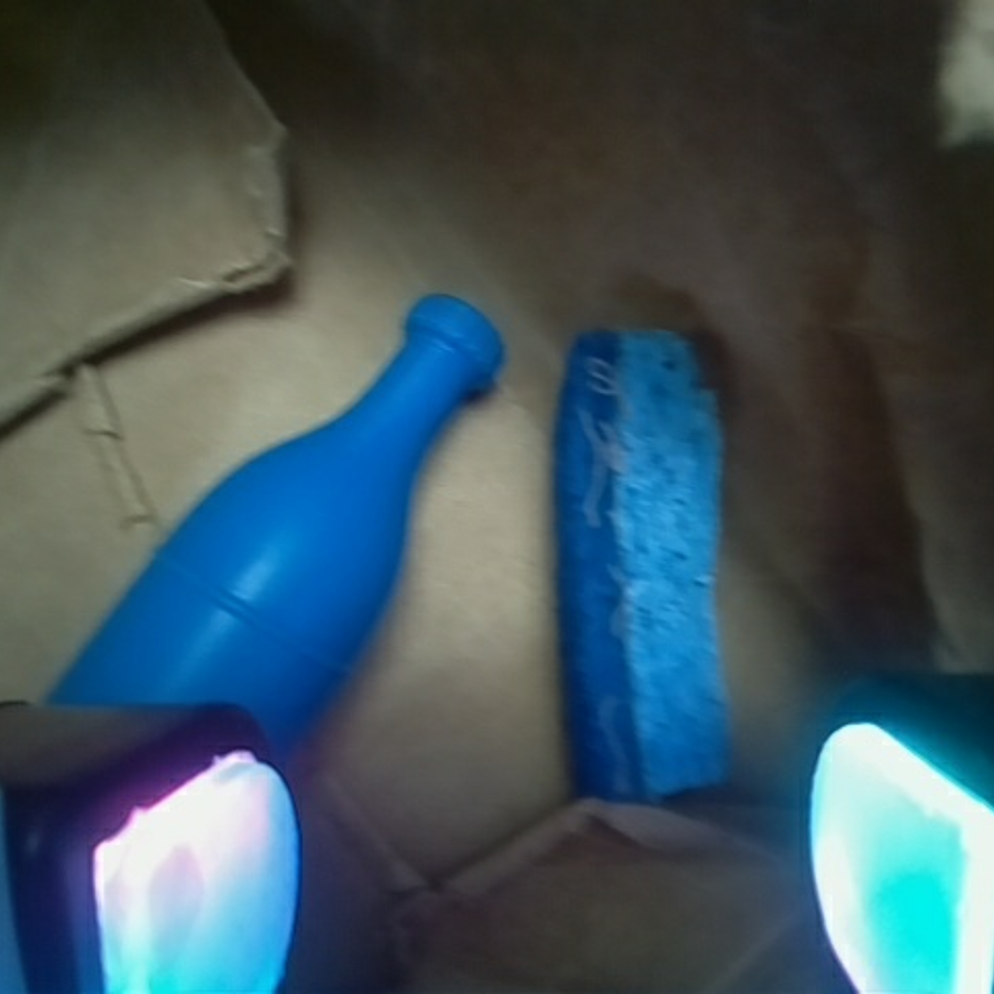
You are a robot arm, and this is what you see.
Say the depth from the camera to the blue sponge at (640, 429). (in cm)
About 10.6 cm.
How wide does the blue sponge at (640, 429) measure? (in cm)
About 2.4 cm.
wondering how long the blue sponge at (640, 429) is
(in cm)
About 7.1 cm.
